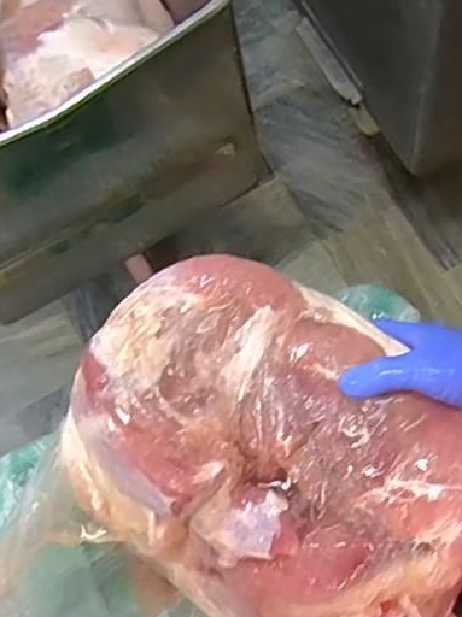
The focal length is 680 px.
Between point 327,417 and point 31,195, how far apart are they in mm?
771

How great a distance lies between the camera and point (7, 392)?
5.191 ft

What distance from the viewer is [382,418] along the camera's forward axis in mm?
464

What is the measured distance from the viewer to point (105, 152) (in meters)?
1.10

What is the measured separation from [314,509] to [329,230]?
117.5 centimetres

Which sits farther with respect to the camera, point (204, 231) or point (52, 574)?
point (204, 231)

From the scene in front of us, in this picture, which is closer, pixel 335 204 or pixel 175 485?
pixel 175 485

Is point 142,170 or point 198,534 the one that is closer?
point 198,534

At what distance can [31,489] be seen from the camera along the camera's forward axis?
0.56 meters

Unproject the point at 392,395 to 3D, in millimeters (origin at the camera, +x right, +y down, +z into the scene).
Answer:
(115, 62, 473)

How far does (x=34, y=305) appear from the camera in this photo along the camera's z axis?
1.32 meters

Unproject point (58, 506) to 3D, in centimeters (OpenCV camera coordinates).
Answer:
(-14.8, 17.0, 57.2)

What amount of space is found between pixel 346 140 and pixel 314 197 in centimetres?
15.4

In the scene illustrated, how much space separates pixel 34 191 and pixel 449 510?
864 millimetres

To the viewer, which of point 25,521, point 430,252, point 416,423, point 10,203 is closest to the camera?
point 416,423

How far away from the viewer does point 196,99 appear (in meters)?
1.12

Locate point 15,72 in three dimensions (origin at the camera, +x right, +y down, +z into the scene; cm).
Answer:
(-34.1, -36.9, 114.4)

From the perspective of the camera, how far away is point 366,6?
1.16 m

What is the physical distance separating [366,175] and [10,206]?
848 mm

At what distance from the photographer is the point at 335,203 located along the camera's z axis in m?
1.61

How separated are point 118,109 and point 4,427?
80.0 centimetres

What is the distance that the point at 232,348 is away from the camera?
19.85 inches

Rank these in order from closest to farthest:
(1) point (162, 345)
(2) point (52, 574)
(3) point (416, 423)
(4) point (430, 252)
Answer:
(3) point (416, 423)
(1) point (162, 345)
(2) point (52, 574)
(4) point (430, 252)
